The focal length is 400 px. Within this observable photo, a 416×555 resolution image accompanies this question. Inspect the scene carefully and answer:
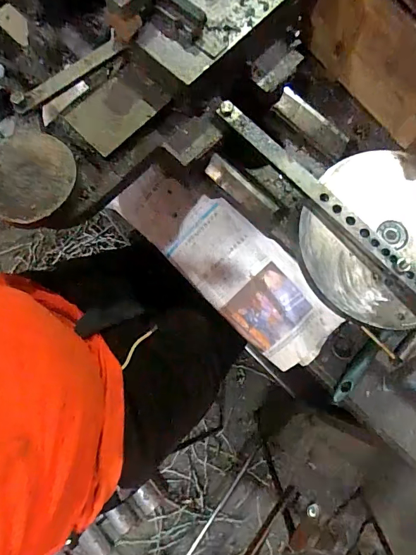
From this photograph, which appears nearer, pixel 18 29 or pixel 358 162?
pixel 358 162

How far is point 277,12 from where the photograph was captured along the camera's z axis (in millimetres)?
431

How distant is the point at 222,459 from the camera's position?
117.1 cm

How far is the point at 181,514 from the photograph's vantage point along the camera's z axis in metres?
1.140

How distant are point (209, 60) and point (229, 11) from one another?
0.213 feet

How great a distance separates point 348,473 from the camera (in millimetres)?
1153

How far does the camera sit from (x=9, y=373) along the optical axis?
28.3 cm

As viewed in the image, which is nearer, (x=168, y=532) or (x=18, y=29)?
(x=18, y=29)

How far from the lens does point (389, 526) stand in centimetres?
120.6

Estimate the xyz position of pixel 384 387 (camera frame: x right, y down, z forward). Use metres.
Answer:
(0.228, 0.143, 0.521)

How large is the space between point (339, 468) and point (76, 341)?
1.002 meters

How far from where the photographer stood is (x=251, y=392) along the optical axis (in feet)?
3.946

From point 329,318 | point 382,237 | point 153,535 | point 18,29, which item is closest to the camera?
point 382,237

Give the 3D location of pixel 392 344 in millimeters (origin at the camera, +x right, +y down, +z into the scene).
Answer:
(249, 91, 543)

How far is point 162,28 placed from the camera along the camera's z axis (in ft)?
1.338

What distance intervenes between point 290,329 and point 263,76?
1.002 ft

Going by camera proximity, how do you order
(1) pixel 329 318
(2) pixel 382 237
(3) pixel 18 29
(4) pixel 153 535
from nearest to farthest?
(2) pixel 382 237 < (1) pixel 329 318 < (3) pixel 18 29 < (4) pixel 153 535

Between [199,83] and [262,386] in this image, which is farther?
[262,386]

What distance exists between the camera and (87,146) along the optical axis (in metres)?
0.439

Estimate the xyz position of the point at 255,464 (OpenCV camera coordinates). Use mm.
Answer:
(137, 540, 1159)

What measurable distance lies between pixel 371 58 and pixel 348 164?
204 mm

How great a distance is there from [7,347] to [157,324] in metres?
0.277

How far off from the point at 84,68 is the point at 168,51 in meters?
0.094
